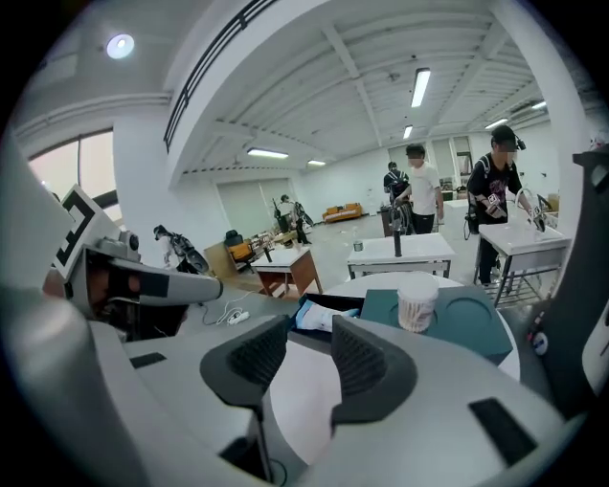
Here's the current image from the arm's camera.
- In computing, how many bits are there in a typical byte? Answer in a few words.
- Eight bits
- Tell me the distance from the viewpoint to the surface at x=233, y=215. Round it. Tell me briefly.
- Somewhere near 4.1m.
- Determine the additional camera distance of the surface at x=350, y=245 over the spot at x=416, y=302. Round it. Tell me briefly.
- Looks like 3.4m.
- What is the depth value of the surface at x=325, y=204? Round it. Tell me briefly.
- Approximately 6.4m.
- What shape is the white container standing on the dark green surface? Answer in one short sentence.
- It is roughly cylindrical.
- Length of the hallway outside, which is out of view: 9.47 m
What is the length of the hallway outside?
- 9.47 m
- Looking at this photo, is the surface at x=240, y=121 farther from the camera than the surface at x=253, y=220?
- No.
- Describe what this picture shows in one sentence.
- A gripper's dark jaws point toward a table holding a white tub and a dark tray with a packet in it, while people stand near white tables in a large, bright room.
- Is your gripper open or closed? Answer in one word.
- Open
